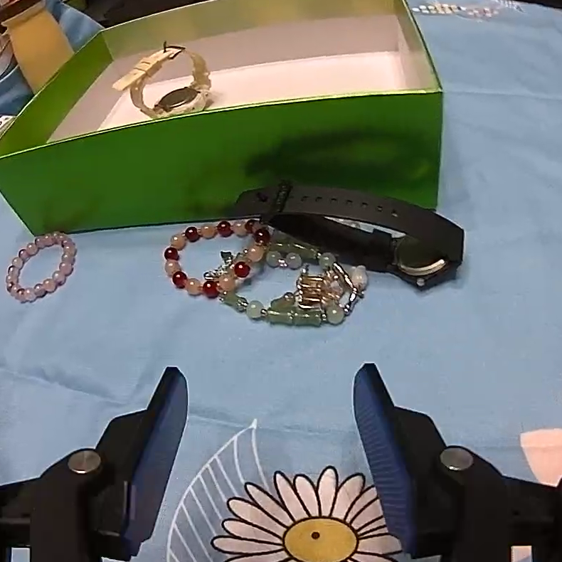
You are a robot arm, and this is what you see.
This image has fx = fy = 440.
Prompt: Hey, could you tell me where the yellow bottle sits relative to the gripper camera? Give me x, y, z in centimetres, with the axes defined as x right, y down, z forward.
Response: (-27.0, -25.3, 41.1)

